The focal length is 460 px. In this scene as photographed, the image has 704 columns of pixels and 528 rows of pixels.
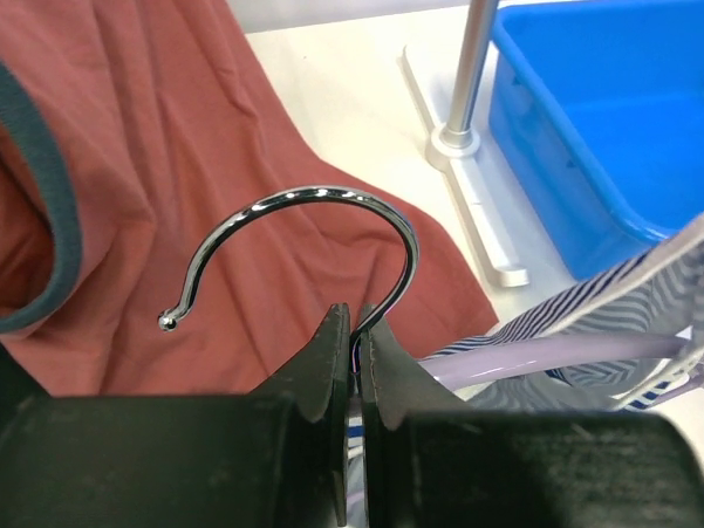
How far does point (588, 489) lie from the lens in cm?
3.0

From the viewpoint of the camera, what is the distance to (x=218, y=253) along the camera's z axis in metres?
0.344

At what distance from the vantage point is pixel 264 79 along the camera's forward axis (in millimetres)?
419

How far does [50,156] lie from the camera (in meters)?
0.185

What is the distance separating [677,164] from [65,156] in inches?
23.76

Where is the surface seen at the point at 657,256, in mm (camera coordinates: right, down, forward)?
(103, -2, 153)

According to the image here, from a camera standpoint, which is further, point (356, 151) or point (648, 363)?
point (356, 151)

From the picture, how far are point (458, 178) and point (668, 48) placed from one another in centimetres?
31.7

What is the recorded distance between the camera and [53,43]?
0.695ft

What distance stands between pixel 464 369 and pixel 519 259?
0.336 m

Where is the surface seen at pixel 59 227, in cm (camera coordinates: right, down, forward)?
(-12.3, -1.5, 19.0)

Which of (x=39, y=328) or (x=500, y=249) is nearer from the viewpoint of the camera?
(x=39, y=328)

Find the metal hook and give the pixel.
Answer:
(323, 194)

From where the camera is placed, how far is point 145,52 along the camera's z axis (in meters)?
0.295

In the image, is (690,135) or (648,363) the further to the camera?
(690,135)

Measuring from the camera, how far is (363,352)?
0.103m

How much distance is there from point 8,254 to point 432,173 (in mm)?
399

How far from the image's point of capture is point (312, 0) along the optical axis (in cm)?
63.8
